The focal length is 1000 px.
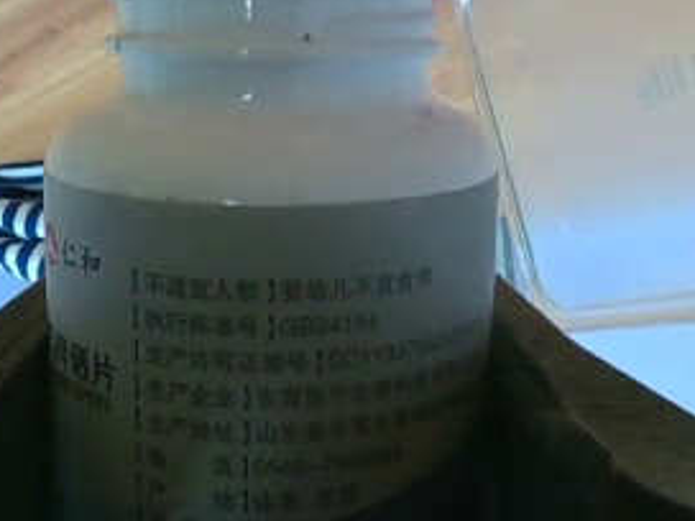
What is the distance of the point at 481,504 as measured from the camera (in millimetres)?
114

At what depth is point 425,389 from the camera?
0.322 ft

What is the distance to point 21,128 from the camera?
325 mm

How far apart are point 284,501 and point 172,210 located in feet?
0.095

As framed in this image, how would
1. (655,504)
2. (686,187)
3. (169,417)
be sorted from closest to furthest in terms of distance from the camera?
(655,504), (169,417), (686,187)

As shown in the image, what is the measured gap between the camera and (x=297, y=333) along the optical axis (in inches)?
3.57

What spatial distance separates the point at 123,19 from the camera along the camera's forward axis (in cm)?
9.9

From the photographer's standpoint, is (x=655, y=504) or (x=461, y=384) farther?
(x=461, y=384)

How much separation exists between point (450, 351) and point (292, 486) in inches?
0.80

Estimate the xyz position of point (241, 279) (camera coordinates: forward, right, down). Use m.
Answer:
(0.089, -0.009, 0.002)

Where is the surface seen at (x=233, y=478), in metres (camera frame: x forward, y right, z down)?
(0.094, -0.011, 0.020)

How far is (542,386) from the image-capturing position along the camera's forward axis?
0.317 ft

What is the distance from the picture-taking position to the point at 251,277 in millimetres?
89

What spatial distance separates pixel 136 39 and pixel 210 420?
0.037 m

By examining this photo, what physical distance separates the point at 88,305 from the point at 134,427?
0.012m

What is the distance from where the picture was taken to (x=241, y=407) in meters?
0.092

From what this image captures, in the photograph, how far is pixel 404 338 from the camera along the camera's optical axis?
95mm

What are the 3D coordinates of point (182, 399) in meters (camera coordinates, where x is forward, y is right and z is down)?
(0.093, -0.015, 0.013)

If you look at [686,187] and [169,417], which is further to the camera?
[686,187]

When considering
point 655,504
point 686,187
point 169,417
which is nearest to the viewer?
point 655,504

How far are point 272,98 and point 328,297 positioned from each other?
2.0 cm

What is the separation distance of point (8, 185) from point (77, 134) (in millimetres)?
300
